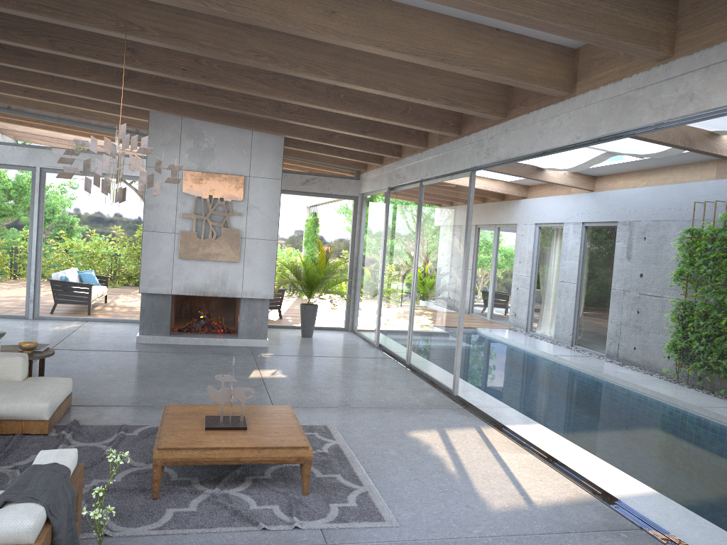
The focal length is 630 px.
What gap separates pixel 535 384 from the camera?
9010mm

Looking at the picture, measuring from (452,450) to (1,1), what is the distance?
5.40 metres

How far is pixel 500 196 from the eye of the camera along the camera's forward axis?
15.9 meters

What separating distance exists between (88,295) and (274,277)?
3820 mm

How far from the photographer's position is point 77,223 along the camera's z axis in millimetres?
11271

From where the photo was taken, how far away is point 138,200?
11500 mm

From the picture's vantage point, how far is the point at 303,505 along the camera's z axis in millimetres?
4174

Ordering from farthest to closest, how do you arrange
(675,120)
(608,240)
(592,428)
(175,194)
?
(608,240) → (175,194) → (592,428) → (675,120)

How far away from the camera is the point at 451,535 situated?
12.9 feet

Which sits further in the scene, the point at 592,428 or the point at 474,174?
the point at 474,174

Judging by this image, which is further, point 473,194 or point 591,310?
point 591,310

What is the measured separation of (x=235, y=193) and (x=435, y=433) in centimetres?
536

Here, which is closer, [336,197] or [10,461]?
[10,461]

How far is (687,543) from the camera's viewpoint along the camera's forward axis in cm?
405

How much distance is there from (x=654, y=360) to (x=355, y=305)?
544cm

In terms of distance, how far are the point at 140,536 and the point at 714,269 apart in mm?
8334

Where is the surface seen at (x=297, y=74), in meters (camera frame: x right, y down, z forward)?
(-0.62, -1.86, 5.92)

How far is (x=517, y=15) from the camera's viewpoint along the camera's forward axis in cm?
384

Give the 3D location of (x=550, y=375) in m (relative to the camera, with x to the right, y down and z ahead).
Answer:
(2.91, 1.60, 9.80)

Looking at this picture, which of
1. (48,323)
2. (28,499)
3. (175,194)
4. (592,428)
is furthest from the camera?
(48,323)

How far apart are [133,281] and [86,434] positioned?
6.72 metres

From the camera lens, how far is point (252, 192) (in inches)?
389

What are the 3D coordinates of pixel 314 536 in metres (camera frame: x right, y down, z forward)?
(-0.30, 1.58, 3.78)
